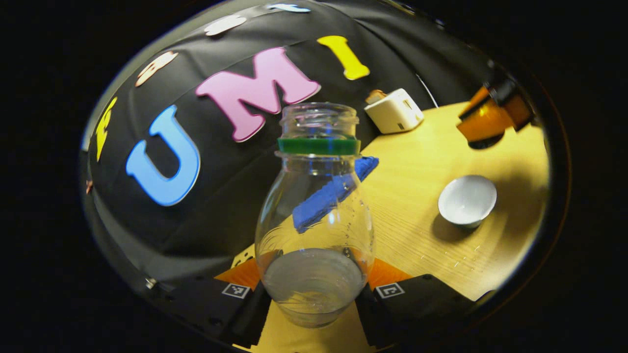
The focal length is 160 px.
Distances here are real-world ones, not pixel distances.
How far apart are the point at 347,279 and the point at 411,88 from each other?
0.99 metres

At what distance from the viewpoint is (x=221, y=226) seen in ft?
1.63

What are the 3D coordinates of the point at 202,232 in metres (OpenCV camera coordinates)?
(-0.446, 0.232, 0.463)

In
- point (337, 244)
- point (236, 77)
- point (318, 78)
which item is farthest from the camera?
point (318, 78)

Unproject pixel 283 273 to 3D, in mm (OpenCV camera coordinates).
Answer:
(-17, 56, 68)

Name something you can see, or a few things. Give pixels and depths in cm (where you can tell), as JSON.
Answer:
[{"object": "teacup", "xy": [466, 200]}, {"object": "water bottle", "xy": [314, 206]}, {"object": "bench", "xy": [417, 162], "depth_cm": 35.4}]

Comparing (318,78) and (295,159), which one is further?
(318,78)

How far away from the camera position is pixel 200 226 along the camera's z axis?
45.7cm

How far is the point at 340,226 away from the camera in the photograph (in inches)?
2.83

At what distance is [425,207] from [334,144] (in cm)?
25.4

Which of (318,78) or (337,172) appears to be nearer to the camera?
(337,172)

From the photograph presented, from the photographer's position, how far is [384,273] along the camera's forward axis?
0.08m

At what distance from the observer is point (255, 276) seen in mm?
79

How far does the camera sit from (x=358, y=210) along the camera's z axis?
0.254 ft

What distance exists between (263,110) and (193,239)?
24.58 inches

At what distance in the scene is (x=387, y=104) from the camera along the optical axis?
477 millimetres

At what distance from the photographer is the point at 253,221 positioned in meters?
0.55
